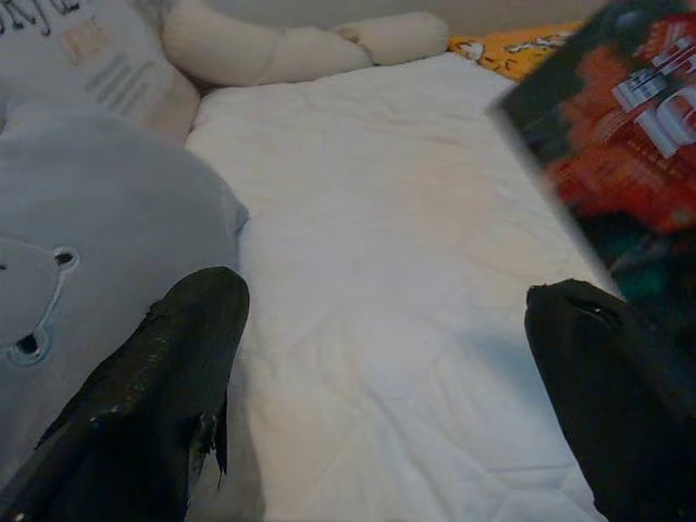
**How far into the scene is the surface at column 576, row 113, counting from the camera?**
0.202 metres

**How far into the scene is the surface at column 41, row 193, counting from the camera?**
0.281 metres

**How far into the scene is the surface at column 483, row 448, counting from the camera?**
0.325 metres

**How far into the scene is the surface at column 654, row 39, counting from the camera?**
0.181 metres

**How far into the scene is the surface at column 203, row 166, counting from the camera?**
0.483 metres

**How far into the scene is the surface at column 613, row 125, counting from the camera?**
0.194 metres

